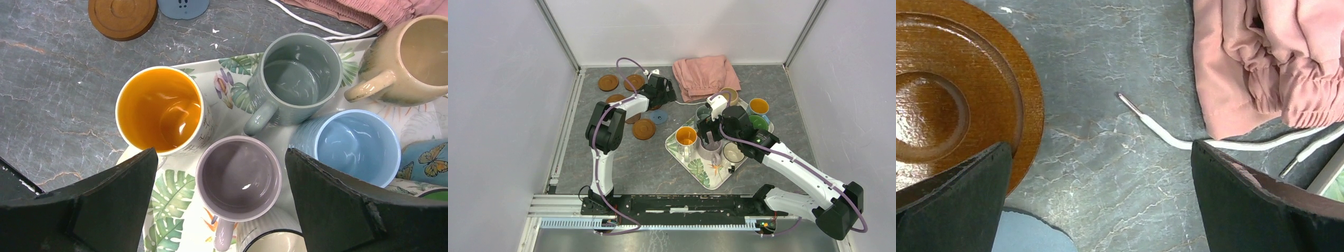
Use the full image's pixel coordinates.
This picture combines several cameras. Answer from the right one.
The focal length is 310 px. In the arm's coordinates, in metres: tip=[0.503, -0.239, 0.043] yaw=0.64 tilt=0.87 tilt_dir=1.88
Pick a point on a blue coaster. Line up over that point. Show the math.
Blue coaster: at (1031, 250)
Where the gripper would land: (1081, 139)
Error right in the image: about -0.030 m
Error up in the image: about -0.060 m
Image right, in the arm's axes = (cos(yaw), sin(yaw)) = (cos(0.64), sin(0.64)) = (0.802, 0.597)
Image up, in the arm's axes = (-sin(yaw), cos(yaw)) = (-0.597, 0.802)
Move = error right * image right + error up * image up = -0.030 * (0.802, 0.597) + (-0.060) * (-0.597, 0.802) = (0.012, -0.066) m
New position = tip + move = (0.503, -0.239) + (0.012, -0.066) = (0.515, -0.305) m
Distance to move = sqrt(0.012^2 + (-0.066)^2) = 0.067 m
Lined up before moving (within 0.02 m)? 0.067 >= 0.02, so no
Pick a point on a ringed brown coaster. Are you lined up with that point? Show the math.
Ringed brown coaster: at (915, 102)
Where the gripper would land: (1081, 139)
Error right in the image: about -0.080 m
Error up in the image: about 0.023 m
Image right, in the arm's axes = (cos(yaw), sin(yaw)) = (cos(0.64), sin(0.64)) = (0.802, 0.597)
Image up, in the arm's axes = (-sin(yaw), cos(yaw)) = (-0.597, 0.802)
Move = error right * image right + error up * image up = -0.080 * (0.802, 0.597) + 0.023 * (-0.597, 0.802) = (-0.078, -0.029) m
New position = tip + move = (0.503, -0.239) + (-0.078, -0.029) = (0.425, -0.268) m
Distance to move = sqrt((-0.078)^2 + (-0.029)^2) = 0.083 m
Lined up (within 0.02 m)? 0.083 >= 0.02, so no
